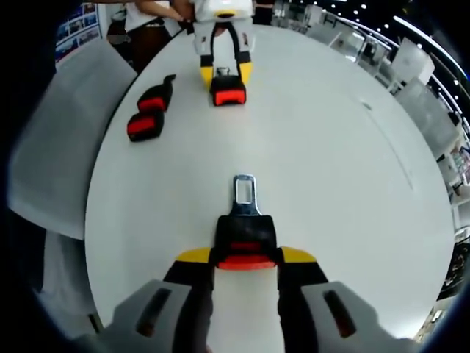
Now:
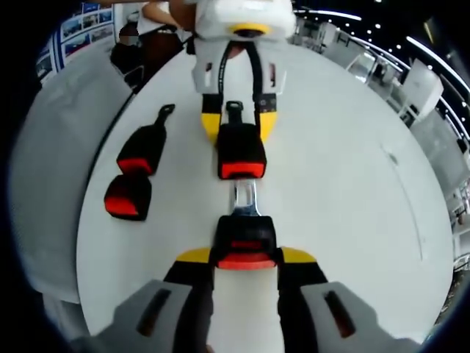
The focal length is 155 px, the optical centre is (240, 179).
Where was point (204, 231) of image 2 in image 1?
[204, 135]
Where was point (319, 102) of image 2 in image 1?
[294, 66]
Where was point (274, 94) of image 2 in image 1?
[247, 51]
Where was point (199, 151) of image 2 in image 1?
[198, 95]
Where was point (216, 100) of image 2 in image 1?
[209, 59]
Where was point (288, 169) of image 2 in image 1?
[265, 101]
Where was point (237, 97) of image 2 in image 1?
[224, 64]
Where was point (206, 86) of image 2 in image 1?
[203, 51]
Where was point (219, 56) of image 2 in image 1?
[210, 32]
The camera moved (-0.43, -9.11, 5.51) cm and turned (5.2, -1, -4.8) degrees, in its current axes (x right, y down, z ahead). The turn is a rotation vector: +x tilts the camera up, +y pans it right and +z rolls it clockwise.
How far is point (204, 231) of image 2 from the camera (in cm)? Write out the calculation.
In image 1: (204, 135)
Lens distortion: small
With the camera's turn undone = (204, 135) rotated by (-5.2, 1, 4.8) degrees = (211, 147)
Parallax in y = 147 - 231 = -84 px
Pixels from centre = 147 - 179 = -32 px
Depth = (focal length * move down - pixels from centre * move ahead) / parallax = (155 * (-9.11) - (-32) * 5.51) / (-84) = (-1412.05 - (-176.32)) / (-84) = -1235.73 / (-84) = 14.7 cm
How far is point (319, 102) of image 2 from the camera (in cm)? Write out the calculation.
In image 1: (294, 66)
Lens distortion: too large to triangulate
Depth ≈ 30.2 cm
